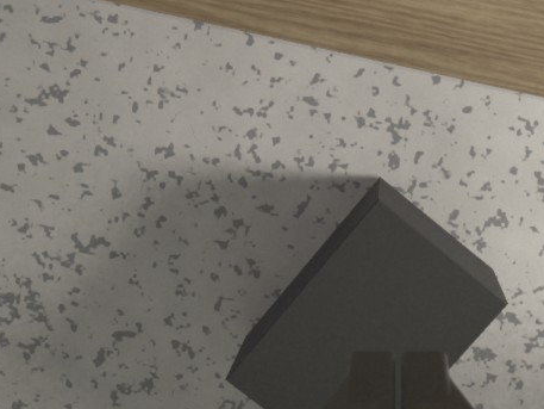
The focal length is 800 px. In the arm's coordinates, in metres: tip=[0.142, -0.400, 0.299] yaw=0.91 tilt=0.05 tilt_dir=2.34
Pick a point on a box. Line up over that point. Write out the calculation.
Box: at (366, 307)
Going straight down, the gripper lands at: (392, 137)
Offset right in the picture ≈ -0.016 m
Offset up in the picture ≈ -0.086 m
Picture right, in the arm's axes = (cos(yaw), sin(yaw)) = (cos(0.91), sin(0.91)) = (0.614, 0.790)
Picture up, in the arm's axes = (-sin(yaw), cos(yaw)) = (-0.790, 0.614)
Move = offset right × picture right + offset up × picture up = -0.016 × (0.614, 0.790) + (-0.086) × (-0.790, 0.614) = (0.058, -0.065) m
Target = tip + move = (0.142, -0.400) + (0.058, -0.065) = (0.200, -0.465) m
Distance to move = √(0.058² + (-0.065)²) = 0.087 m
Already lined up (within 0.02 m)? 0.087 ≥ 0.02, so no
